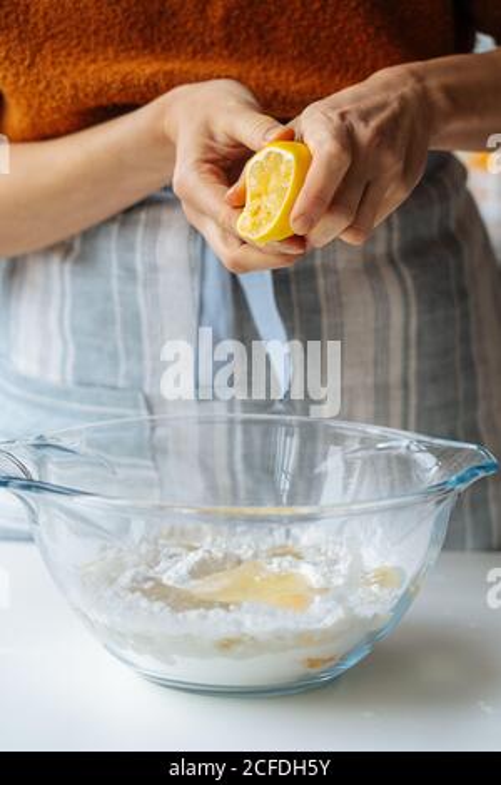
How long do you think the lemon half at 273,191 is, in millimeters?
60 mm

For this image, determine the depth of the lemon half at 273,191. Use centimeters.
113.3 cm

